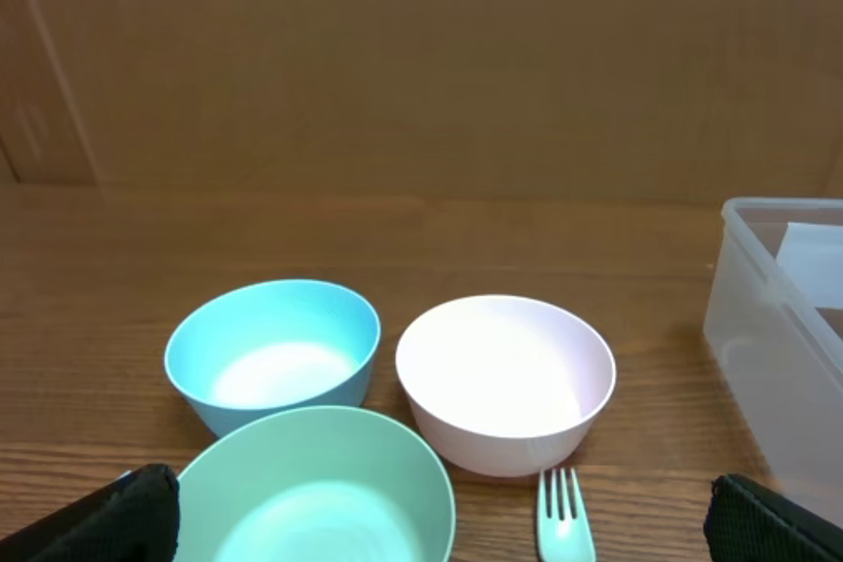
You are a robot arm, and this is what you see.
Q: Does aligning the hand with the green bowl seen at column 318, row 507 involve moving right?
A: No.
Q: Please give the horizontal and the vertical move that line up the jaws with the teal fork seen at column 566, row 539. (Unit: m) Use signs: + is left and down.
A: [-0.055, 0.134]
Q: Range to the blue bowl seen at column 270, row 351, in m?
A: 0.360
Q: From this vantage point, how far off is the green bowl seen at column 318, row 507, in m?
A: 0.263
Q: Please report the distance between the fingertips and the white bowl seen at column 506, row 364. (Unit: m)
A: 0.252
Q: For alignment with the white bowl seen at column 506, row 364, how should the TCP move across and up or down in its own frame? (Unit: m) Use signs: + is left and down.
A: [-0.038, 0.116]
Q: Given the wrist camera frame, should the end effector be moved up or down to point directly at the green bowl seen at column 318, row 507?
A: down
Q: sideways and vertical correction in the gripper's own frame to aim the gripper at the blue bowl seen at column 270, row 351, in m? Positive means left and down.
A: [0.118, 0.116]
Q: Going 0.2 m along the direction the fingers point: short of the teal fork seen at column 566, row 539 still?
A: No.
